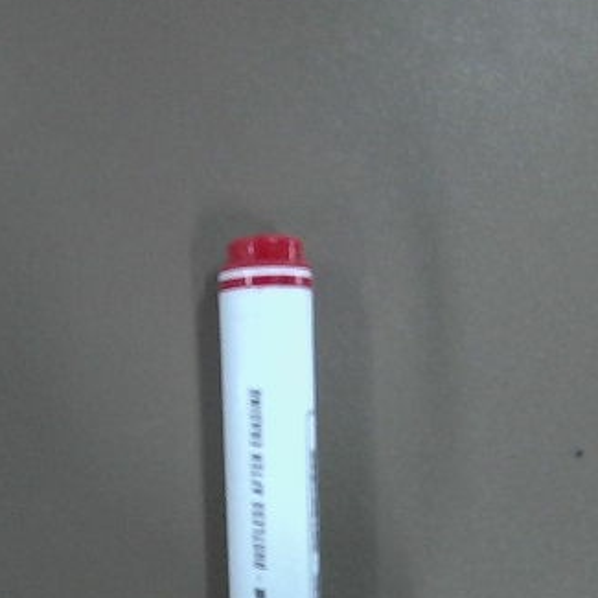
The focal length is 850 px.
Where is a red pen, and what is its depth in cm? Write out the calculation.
Location: (269, 541)
Endpoints: (225, 546), (319, 543)
Size in pixels = sqrt((319 - 225)^2 + (546 - 543)^2) = 94 px
Actual size: about 1.6 cm
Distance from the camera = focal length * actual size / size in pixels = 850 * 1.6 / 94 = 14.5 cm
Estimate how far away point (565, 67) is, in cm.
15.5
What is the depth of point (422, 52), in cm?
15.4
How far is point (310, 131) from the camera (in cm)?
15.4
